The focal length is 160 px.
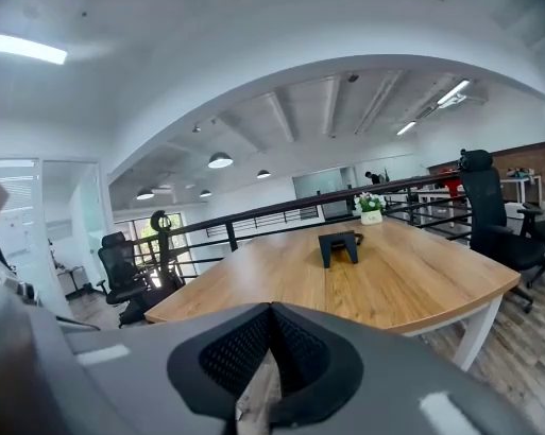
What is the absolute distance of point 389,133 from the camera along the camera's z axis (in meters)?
4.66

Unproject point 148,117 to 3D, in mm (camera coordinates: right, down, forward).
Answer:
(-1695, -1404, 1690)

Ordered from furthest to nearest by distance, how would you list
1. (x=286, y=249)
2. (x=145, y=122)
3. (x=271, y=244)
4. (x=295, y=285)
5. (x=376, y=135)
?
(x=376, y=135)
(x=145, y=122)
(x=271, y=244)
(x=286, y=249)
(x=295, y=285)

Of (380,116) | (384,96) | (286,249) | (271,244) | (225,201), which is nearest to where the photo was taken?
(286,249)

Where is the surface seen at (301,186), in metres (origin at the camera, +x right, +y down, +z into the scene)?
(1.133, -1.244, 6.258)

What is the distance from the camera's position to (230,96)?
1.45m

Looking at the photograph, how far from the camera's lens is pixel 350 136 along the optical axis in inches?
202.64

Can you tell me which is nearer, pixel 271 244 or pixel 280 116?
pixel 271 244

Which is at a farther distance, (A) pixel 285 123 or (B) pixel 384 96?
(A) pixel 285 123

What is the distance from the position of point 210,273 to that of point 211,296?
0.24 m

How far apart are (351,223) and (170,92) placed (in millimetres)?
2499

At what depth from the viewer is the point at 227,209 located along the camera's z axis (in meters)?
6.67

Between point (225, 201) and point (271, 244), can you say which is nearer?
point (271, 244)

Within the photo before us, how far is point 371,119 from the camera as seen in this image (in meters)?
4.02

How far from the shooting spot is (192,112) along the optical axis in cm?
153.7

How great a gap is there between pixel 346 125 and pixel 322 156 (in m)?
1.37

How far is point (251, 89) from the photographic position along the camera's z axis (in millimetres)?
1416

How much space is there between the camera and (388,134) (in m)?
4.68

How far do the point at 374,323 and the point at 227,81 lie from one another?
6.759ft

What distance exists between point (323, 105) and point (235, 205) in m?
4.78

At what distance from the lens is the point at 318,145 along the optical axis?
18.272 ft

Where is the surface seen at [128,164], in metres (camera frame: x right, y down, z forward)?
(-2.397, -0.908, 2.085)

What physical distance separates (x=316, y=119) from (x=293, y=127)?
2.485 feet
